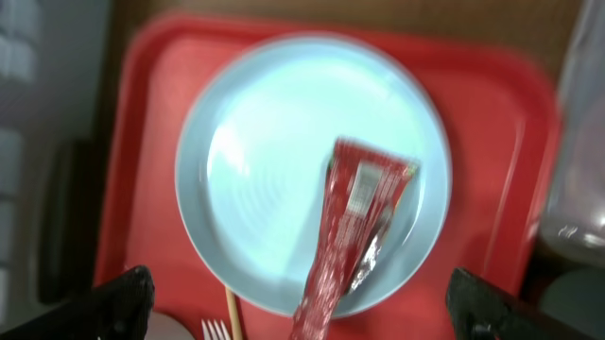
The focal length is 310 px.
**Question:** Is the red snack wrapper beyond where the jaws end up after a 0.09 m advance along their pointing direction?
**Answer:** Yes.

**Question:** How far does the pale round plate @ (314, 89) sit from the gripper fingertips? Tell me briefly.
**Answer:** 0.155 m away.

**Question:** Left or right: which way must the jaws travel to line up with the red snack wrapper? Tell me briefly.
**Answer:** Looks like right.

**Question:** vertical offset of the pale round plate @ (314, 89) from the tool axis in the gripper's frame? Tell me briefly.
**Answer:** Go 0.032 m up.

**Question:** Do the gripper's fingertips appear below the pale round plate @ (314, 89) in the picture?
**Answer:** Yes.

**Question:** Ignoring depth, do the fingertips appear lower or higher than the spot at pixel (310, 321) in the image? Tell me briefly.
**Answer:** The fingertips are higher in the image.

